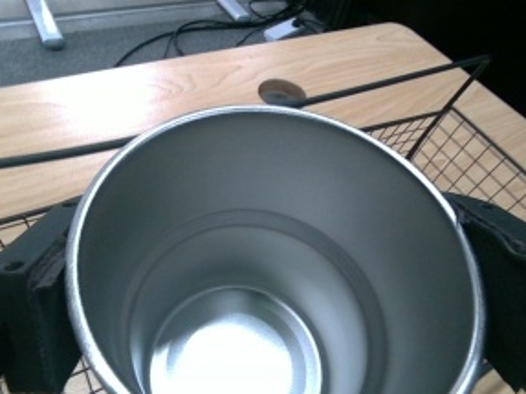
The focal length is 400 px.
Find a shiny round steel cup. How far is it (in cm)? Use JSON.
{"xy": [277, 314], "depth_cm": 12.6}
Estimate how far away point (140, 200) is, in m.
0.09
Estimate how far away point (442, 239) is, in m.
0.08
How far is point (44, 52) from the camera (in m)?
1.36
